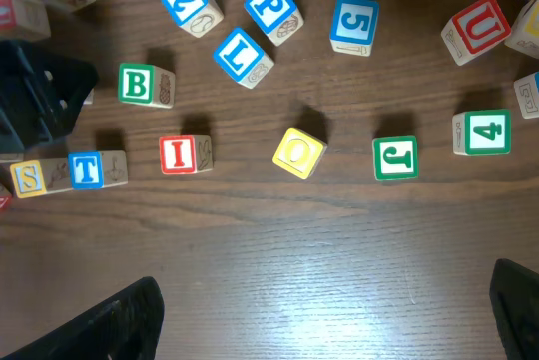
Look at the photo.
width of the yellow-faced cube located at (300, 150) (inches)	1.3
range the green-faced cube located at (480, 126) to the green cube located at (147, 83) (inches)	9.8
